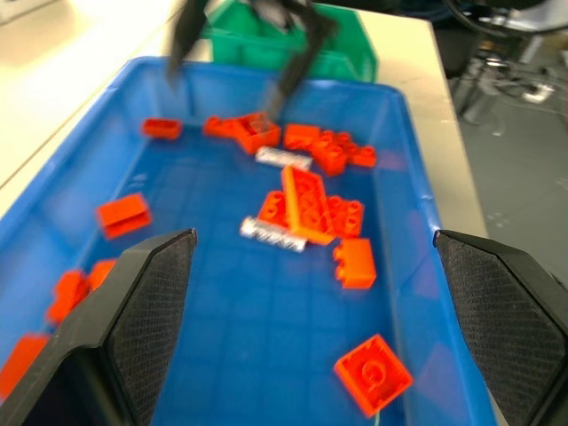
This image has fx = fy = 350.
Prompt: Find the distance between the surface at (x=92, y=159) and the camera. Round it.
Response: approximately 23 cm

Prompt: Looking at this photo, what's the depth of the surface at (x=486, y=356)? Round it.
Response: approximately 8 cm

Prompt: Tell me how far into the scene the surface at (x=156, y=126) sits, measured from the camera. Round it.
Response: approximately 30 cm

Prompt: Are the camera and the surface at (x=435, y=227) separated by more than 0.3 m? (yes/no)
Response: no

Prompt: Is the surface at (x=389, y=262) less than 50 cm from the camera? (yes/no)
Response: yes

